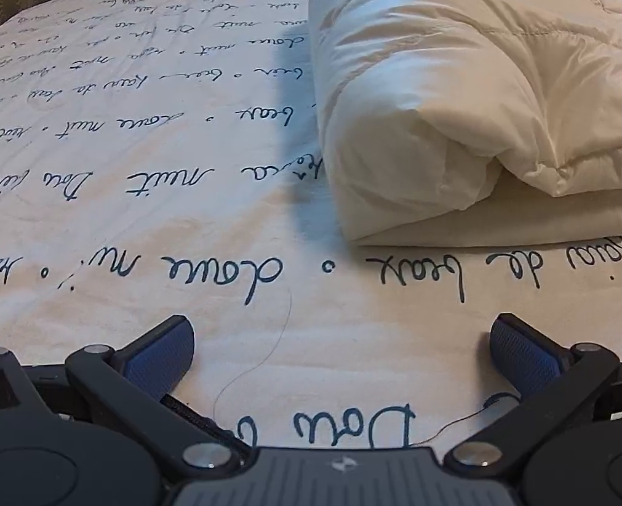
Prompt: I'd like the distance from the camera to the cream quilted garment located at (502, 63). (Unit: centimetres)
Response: 15.1

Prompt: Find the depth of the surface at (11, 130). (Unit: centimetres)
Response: 28.3

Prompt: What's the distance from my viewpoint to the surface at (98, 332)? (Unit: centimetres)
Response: 16.3

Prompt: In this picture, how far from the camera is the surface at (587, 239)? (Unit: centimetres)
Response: 18.2

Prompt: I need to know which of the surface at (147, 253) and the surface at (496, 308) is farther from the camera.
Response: surface at (147, 253)

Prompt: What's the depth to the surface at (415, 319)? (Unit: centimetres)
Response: 16.6

